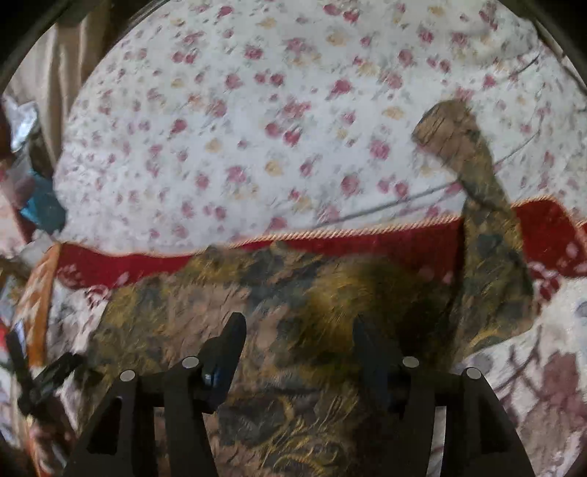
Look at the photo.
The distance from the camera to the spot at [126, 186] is 37 centimetres.
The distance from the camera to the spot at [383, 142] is 24 centimetres.
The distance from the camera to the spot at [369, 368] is 8 centimetres.
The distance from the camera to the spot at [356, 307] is 21 centimetres.
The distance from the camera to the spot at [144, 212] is 37 centimetres.
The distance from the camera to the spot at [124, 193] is 38 centimetres.
